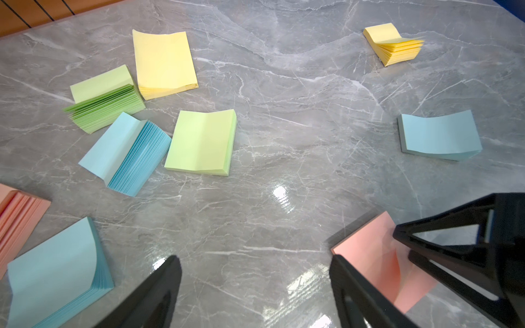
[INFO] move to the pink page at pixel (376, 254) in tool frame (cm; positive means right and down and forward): [12.7, 8.2, 6.9]
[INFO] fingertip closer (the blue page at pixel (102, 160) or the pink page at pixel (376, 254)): pink page
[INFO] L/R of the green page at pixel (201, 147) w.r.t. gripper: left
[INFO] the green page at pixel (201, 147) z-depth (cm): 22.5
